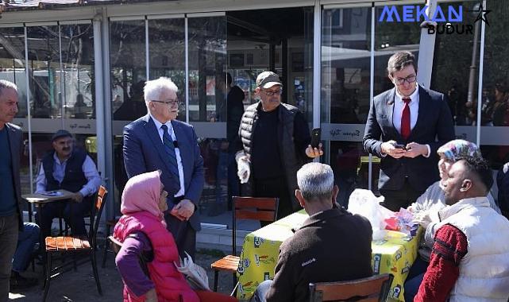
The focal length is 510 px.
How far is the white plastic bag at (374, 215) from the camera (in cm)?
310.5
